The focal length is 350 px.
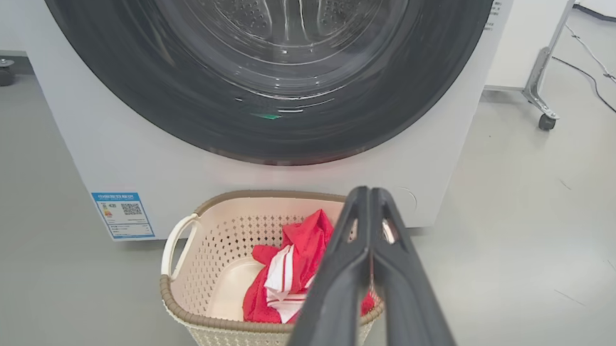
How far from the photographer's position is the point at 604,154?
90.2 centimetres

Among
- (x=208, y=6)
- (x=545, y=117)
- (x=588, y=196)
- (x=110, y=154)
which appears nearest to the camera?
(x=208, y=6)

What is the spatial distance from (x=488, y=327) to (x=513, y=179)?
423 millimetres

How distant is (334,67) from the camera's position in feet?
1.47

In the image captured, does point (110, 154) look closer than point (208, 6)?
No

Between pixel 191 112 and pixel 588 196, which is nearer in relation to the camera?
pixel 191 112

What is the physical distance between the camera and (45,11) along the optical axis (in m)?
0.38

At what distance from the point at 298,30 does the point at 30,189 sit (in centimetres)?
63.0

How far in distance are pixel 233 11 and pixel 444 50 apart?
0.835 ft

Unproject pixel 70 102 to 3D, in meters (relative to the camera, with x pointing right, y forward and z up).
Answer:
(-0.282, 0.455, 0.085)

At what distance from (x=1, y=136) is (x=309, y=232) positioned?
0.81 meters

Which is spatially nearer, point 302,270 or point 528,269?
point 302,270

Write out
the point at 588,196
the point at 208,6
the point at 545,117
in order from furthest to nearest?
the point at 545,117, the point at 588,196, the point at 208,6

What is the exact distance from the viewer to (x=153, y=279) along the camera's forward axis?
59.3cm

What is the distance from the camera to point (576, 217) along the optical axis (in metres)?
0.71

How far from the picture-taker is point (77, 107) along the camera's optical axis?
1.504 feet

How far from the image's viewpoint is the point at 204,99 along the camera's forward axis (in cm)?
43.3

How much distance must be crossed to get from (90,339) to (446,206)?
0.63m

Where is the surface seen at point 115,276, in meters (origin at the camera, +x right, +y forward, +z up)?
(-0.289, 0.597, -0.156)

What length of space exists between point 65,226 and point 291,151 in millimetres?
457

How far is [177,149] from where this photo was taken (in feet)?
1.64

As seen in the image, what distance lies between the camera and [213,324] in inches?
15.06

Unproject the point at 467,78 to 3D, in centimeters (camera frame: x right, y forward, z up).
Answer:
(21.3, 43.7, 12.4)
